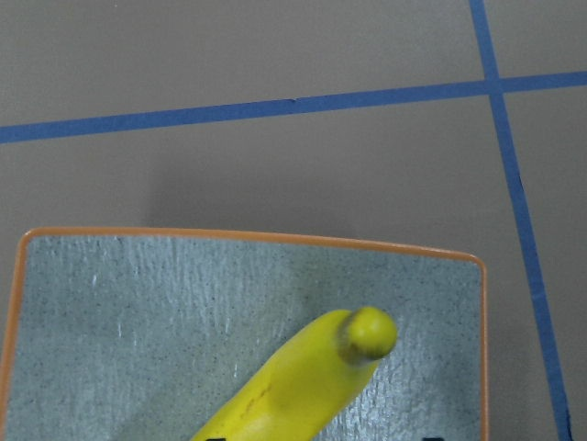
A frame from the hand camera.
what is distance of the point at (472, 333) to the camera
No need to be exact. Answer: 0.20 metres
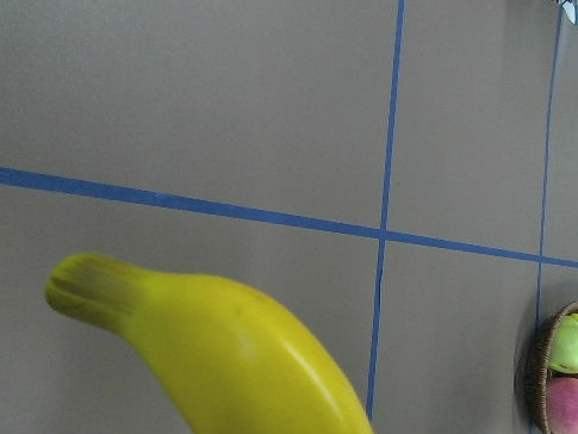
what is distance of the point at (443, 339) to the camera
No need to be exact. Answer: 0.66 metres
